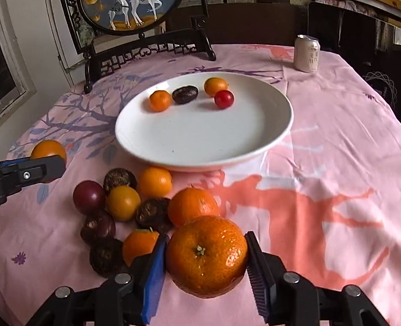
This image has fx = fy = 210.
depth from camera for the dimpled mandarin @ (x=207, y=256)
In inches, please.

3.6 inches

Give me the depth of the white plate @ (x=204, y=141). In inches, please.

11.1 inches

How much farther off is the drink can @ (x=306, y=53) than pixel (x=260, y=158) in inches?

6.4 inches

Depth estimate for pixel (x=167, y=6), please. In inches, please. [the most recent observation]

19.3 inches

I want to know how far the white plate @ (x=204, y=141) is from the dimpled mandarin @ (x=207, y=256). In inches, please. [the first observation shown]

8.0 inches

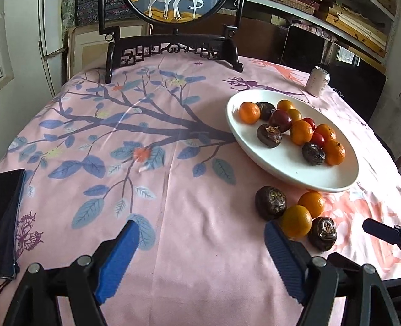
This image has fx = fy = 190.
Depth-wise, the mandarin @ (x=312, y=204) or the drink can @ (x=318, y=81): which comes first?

the mandarin

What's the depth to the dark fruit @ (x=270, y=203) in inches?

7.8 inches

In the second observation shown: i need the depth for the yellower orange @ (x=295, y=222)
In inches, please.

7.0 inches

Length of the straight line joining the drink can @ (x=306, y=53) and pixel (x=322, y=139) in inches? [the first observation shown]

11.5 inches

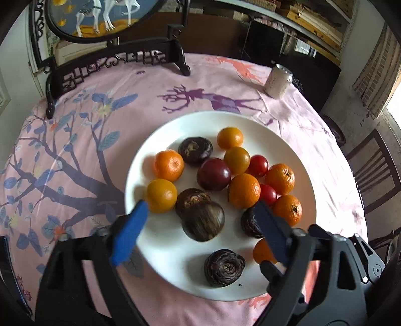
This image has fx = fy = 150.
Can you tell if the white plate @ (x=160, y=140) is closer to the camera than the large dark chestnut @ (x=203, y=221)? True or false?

false

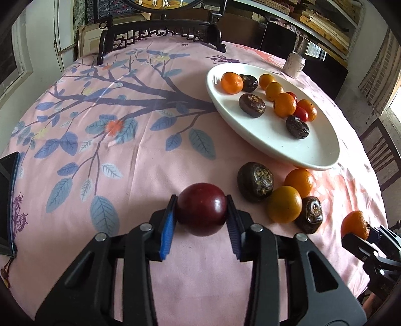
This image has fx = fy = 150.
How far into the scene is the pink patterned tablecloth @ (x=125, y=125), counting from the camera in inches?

6.8 inches

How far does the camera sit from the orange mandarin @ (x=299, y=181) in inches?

5.3 inches

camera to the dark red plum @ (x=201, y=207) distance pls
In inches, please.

3.8 inches

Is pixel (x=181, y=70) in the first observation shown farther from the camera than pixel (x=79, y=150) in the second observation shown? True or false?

true

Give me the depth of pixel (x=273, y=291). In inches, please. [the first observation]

2.5 inches

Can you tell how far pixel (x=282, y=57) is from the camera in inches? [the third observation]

68.9 inches

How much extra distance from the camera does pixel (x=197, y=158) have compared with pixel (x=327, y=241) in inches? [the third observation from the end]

3.4 inches

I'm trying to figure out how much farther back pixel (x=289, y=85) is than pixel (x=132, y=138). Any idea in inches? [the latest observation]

4.5 inches

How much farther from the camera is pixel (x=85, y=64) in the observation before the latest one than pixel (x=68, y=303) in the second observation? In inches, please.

5.3 inches

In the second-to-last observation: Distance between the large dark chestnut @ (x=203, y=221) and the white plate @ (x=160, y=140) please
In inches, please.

4.5 inches

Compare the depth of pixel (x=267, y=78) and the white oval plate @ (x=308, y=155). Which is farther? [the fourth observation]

pixel (x=267, y=78)

